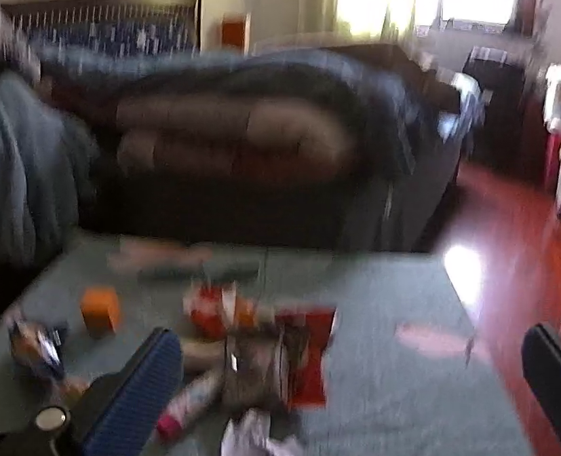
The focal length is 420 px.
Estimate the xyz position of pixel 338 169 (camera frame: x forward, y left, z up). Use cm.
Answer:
(70.5, -9.9, 9.9)

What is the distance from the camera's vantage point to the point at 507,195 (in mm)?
2123

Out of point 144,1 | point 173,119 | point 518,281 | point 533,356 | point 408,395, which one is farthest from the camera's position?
point 144,1

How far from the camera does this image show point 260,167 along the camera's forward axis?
0.745m

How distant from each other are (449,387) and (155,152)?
2.434 ft

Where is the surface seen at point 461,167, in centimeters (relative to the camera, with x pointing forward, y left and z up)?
(248.3, -115.6, 38.5)

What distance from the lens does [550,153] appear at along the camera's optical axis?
2121 mm

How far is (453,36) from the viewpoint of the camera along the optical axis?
2752mm

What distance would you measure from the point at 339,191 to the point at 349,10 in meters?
2.841

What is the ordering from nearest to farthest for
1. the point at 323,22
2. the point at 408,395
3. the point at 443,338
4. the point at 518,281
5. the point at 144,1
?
the point at 408,395
the point at 443,338
the point at 518,281
the point at 144,1
the point at 323,22

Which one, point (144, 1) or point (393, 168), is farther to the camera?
point (144, 1)

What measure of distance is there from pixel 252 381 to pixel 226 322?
86mm

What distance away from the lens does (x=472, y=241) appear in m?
1.653

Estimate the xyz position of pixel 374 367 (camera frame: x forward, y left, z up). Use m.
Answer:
(0.398, -0.091, -0.142)

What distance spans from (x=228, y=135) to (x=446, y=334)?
0.530m

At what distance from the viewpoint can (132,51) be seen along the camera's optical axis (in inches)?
82.02

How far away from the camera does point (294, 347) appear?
381 millimetres

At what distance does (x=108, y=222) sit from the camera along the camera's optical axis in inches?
37.89

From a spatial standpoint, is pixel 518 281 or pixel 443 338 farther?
pixel 518 281

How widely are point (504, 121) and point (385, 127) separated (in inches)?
91.23

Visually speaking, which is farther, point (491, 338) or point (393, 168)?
point (491, 338)

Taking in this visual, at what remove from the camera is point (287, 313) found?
1.350ft

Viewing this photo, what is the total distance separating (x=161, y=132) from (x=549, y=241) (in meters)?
1.708
